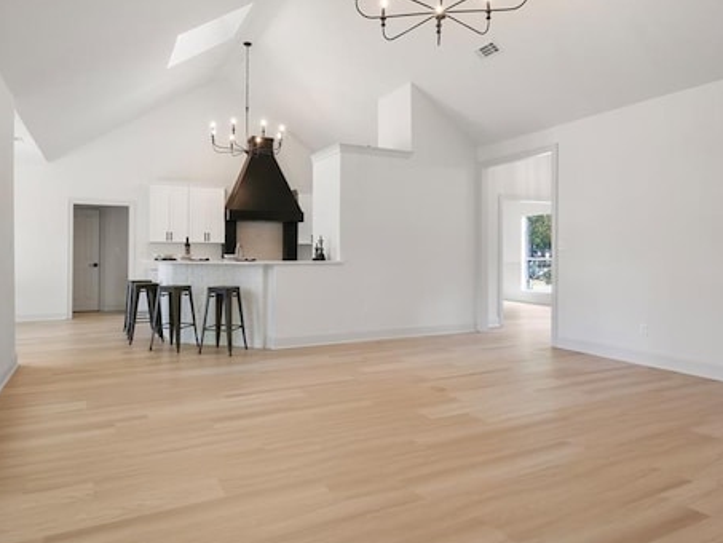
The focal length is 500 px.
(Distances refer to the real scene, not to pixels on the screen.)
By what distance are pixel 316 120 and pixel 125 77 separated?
12.2 ft

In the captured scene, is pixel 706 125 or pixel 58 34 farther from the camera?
pixel 706 125

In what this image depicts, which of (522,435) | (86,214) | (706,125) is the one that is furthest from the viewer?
(86,214)

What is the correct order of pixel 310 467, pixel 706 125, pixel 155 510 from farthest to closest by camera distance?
1. pixel 706 125
2. pixel 310 467
3. pixel 155 510

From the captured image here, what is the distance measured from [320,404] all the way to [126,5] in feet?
11.0

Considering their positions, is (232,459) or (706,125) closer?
(232,459)

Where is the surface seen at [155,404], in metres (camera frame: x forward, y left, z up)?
(3.47, 1.47, -0.95)

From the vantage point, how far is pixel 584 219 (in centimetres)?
570

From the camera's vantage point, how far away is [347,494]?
2.27 meters

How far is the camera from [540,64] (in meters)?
5.12

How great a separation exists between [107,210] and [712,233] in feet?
29.2

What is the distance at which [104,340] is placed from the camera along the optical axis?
586cm

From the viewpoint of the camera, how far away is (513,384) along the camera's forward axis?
428 cm

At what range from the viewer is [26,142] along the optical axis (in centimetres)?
632

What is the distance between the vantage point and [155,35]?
4.58m

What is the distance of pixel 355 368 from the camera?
476 centimetres

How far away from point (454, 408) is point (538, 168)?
6668 millimetres

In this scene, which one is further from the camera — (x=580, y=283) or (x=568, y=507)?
(x=580, y=283)

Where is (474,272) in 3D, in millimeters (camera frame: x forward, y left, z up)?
(7120, -1574, -3)

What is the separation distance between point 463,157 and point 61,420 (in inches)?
224

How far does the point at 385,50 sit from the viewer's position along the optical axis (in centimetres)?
602

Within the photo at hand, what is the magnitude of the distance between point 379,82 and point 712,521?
5895mm

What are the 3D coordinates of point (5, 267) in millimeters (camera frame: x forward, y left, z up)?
(3874, 2913, 33)
